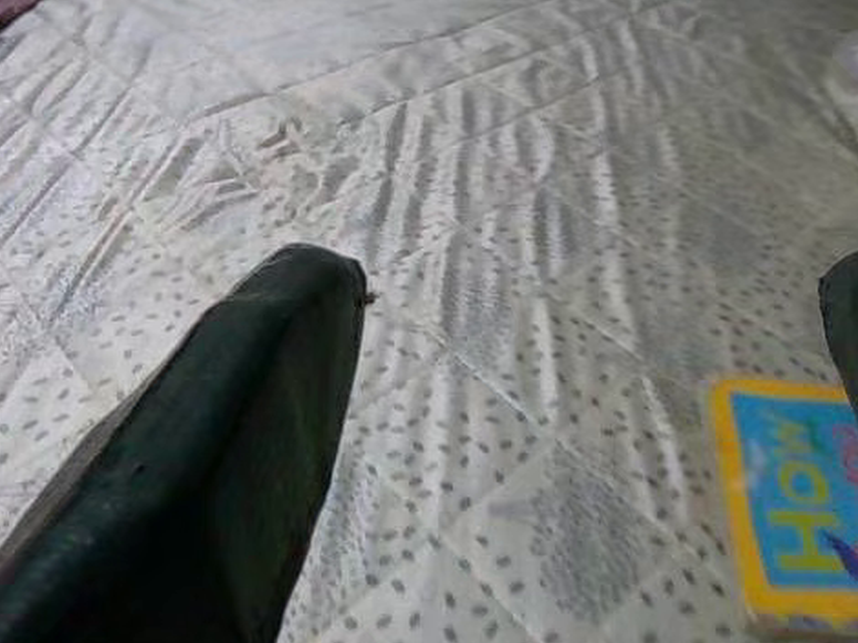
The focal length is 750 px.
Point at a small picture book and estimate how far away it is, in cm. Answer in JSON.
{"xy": [815, 527], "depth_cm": 46.0}
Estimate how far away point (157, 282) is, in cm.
57.1
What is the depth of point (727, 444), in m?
0.501
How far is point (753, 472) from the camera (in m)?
0.485
